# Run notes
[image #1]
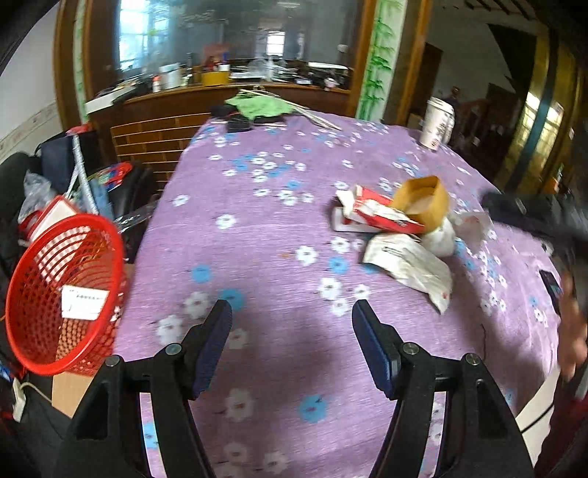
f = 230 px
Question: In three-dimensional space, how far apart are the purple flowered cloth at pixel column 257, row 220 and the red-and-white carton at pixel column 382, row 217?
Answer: 0.149 metres

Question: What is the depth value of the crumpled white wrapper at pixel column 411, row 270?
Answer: 0.224 metres

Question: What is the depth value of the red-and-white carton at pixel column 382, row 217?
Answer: 0.217 metres

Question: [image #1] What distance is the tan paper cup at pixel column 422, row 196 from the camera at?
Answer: 0.228 metres

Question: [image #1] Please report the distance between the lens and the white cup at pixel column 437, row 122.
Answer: 0.540 metres

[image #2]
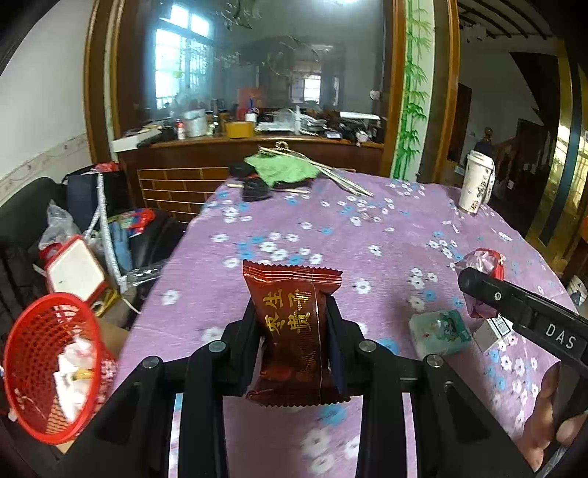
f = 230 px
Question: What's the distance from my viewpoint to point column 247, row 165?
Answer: 0.538 metres

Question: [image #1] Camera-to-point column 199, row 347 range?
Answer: 0.078 metres

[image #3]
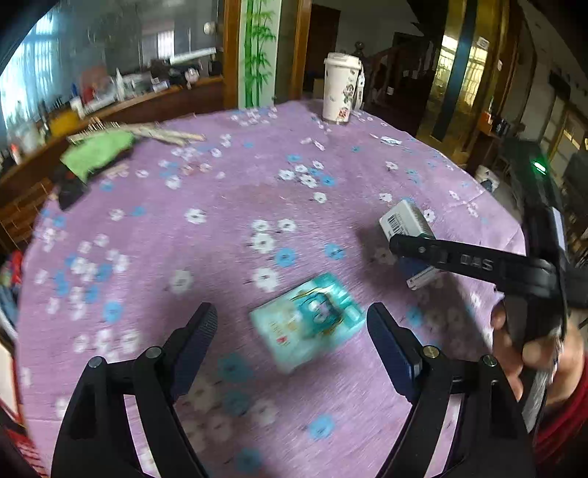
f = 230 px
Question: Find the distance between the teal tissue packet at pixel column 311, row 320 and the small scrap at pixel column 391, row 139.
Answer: 0.486 metres

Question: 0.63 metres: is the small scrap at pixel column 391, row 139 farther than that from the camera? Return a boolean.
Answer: false

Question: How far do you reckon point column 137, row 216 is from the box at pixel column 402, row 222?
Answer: 0.306 metres

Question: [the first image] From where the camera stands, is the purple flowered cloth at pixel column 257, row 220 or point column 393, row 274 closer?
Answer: point column 393, row 274

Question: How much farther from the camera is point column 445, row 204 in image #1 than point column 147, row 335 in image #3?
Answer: 0.055 metres

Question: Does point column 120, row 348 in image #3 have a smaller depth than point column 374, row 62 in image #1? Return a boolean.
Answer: true

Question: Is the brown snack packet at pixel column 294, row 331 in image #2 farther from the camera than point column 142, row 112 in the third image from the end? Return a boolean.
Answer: false

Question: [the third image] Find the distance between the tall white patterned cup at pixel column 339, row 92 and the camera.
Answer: 0.438 metres

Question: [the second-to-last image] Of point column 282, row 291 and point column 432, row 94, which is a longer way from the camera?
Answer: point column 432, row 94

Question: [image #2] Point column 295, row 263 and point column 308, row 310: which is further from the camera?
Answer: point column 295, row 263

